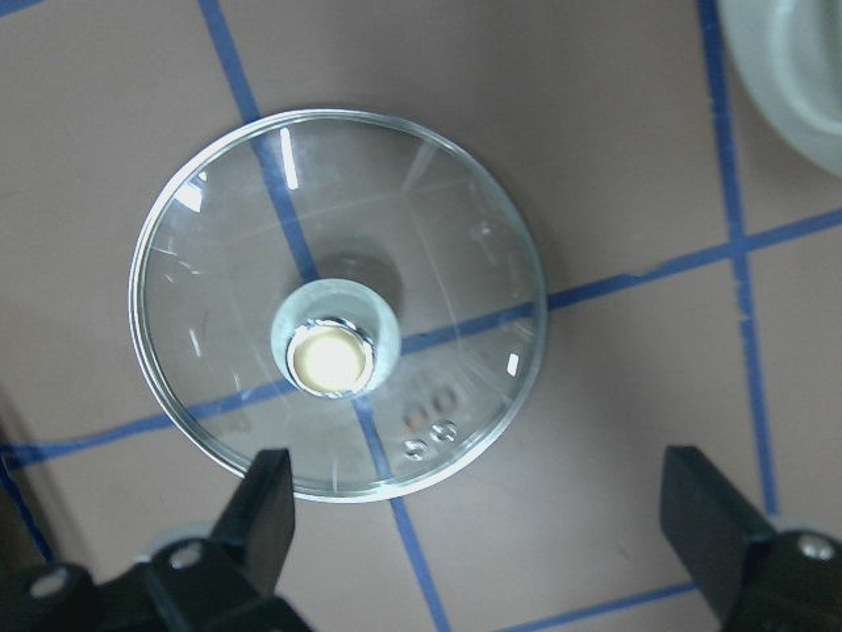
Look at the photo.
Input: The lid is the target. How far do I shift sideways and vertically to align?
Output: Left 2.5 inches / up 0.5 inches.
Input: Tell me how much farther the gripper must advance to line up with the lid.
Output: 6.1 inches.
